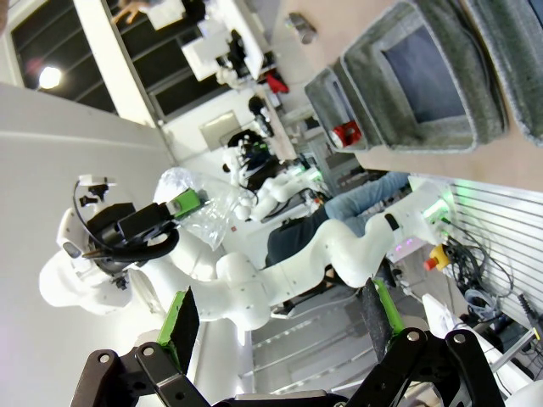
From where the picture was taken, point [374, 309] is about 124 mm away.
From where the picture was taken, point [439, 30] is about 288 mm away.
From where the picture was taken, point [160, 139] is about 5720 mm away.
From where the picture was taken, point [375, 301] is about 124 mm away.
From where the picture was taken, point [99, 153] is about 3190 mm away.
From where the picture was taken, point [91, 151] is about 2989 mm away.
